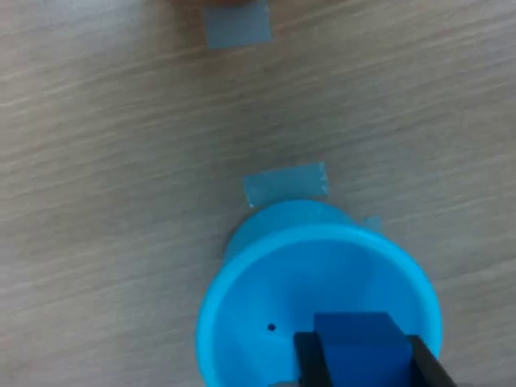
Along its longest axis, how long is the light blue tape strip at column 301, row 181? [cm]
4.4
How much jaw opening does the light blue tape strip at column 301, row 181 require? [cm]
1.7
